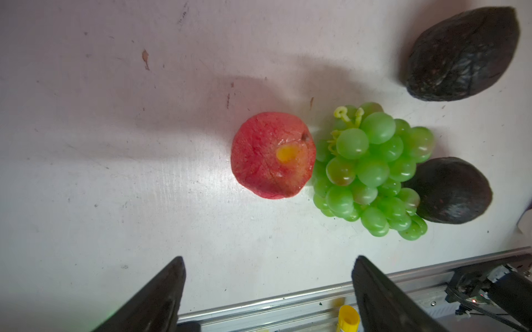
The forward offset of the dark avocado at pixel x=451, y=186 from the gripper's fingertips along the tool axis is 0.068 metres.
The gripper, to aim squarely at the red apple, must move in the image up.
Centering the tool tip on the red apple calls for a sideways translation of 0.004 metres to the right.
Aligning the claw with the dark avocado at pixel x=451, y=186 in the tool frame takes 0.157 metres to the right and 0.002 metres up.
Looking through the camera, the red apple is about 0.111 metres away.
